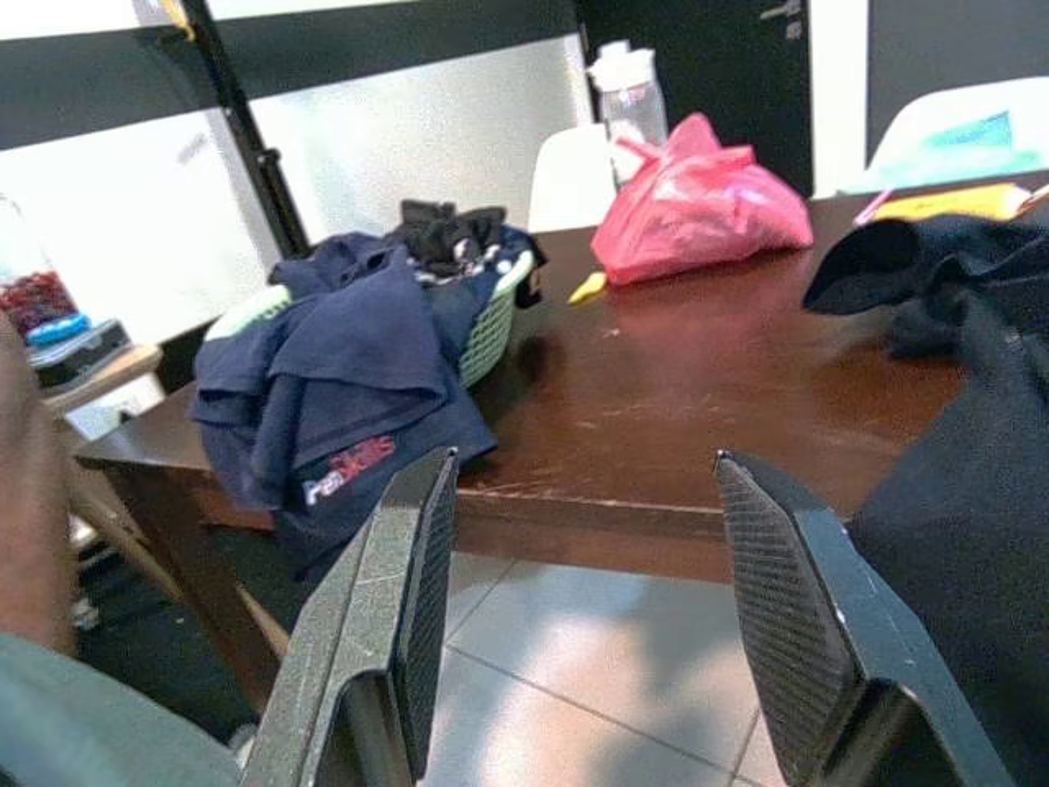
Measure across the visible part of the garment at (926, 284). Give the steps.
True span ≈ 8.9 cm
Endpoints: (926, 220), (926, 353)
Span in the image = 353 - 220 = 133 px
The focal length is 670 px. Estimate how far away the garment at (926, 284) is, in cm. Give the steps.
Distance from the camera = focal length * true span / span in the image = 670 * 8.9 / 133 = 44.8 cm
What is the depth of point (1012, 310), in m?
0.375
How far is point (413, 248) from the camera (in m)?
0.619
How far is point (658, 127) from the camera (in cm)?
78.6
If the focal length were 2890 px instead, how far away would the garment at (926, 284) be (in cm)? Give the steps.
Distance from the camera = focal length * true span / span in the image = 2890 * 8.9 / 133 = 193.4 cm
